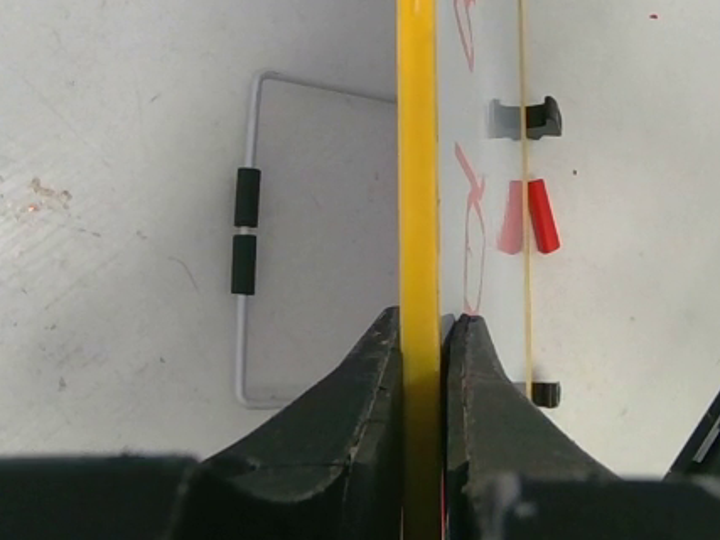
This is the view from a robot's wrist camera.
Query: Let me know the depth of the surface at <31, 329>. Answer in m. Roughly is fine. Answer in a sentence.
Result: The distance between the lens and the surface at <31, 329> is 0.30 m.
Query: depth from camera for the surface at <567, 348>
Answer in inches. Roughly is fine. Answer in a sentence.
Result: The distance between the lens and the surface at <567, 348> is 17 in.
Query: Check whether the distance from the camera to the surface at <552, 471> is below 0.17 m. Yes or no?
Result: Yes
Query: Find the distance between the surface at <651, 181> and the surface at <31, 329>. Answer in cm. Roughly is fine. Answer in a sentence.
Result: Measured in 3D, the distance from the surface at <651, 181> to the surface at <31, 329> is 36 cm.
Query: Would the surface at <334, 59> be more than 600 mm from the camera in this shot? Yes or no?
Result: No
